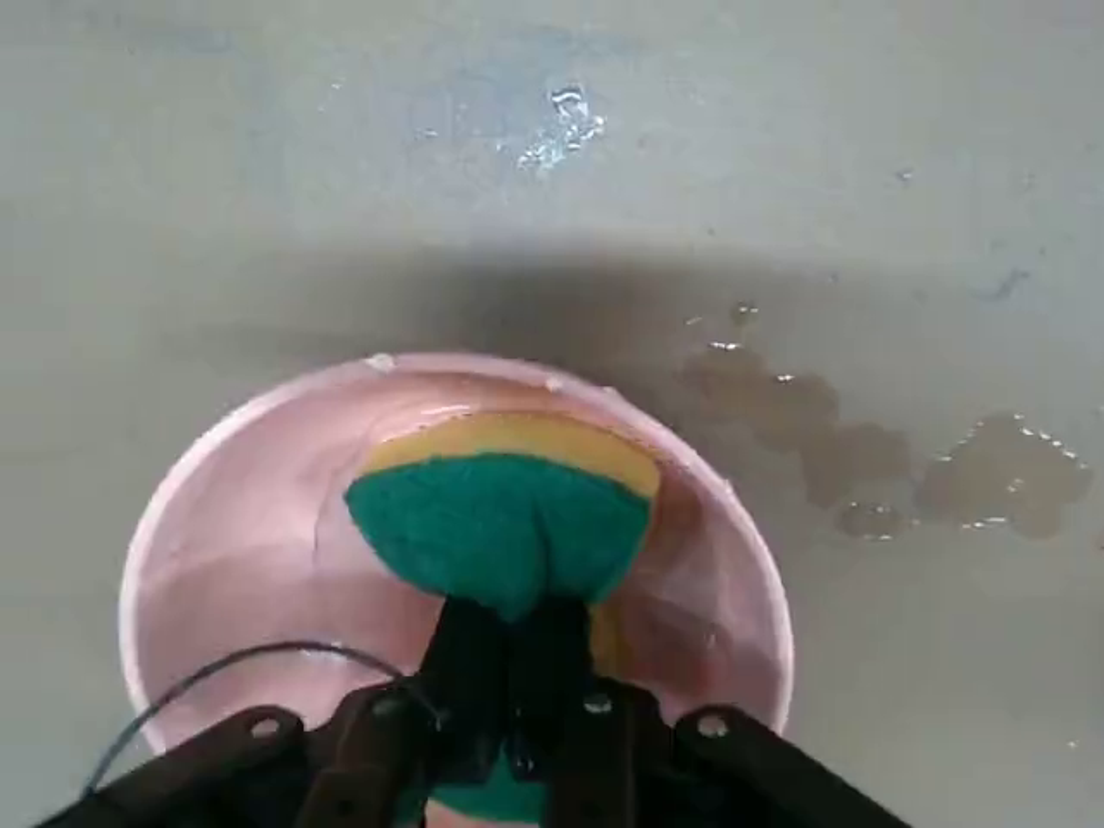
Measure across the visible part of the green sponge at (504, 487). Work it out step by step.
Physical size ≈ 4.0 cm
Endpoints: (466, 597), (530, 415)
Apparent size = √((530 − 466)² + (597 − 415)²) = 193 px
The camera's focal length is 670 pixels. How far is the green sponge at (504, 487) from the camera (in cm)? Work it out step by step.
Distance from the camera = focal length × physical size ÷ apparent size = 670 × 4.0 ÷ 193 = 13.9 cm
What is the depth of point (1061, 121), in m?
0.151
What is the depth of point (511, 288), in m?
0.166
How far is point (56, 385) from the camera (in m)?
0.177
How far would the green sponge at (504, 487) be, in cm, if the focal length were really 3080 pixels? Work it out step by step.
Distance from the camera = focal length × physical size ÷ apparent size = 3080 × 4.0 ÷ 193 = 63.8 cm
